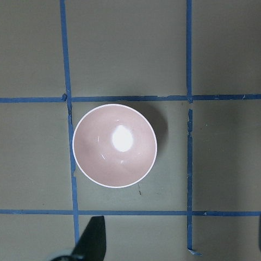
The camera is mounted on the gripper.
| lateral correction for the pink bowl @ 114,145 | Left |
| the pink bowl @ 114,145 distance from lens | 50 centimetres |
